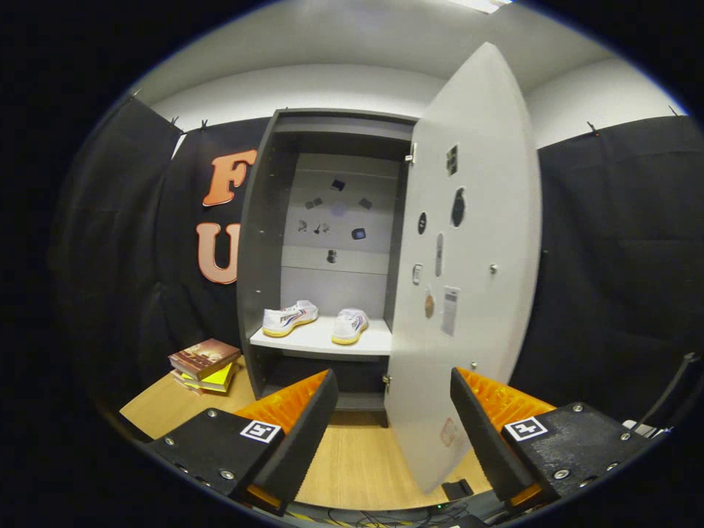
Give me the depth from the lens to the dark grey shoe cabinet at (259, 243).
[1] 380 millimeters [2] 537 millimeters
2
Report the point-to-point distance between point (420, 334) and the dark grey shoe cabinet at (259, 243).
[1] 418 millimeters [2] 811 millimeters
1
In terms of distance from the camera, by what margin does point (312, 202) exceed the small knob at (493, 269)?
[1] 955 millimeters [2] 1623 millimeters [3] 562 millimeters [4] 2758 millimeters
3
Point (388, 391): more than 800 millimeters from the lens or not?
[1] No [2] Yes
1
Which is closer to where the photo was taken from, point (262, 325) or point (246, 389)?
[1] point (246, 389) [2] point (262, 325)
2
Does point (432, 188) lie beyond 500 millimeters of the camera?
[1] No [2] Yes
1
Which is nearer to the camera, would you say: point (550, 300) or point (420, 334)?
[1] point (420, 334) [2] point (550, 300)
1
